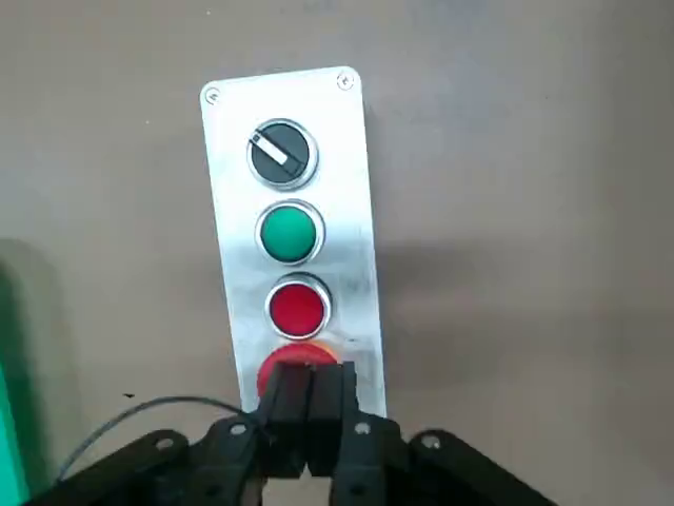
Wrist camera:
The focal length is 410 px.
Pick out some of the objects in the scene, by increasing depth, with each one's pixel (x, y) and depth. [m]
metal push button box: [286, 152], 0.166 m
green plastic object: [289, 234], 0.174 m

